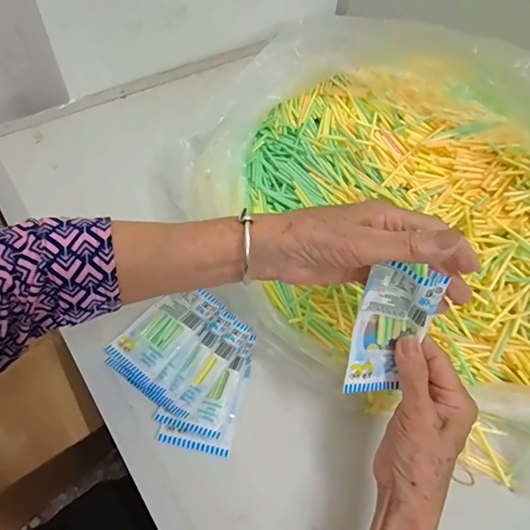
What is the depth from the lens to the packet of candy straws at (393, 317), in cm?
31.5
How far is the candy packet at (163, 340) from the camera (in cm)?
42.0
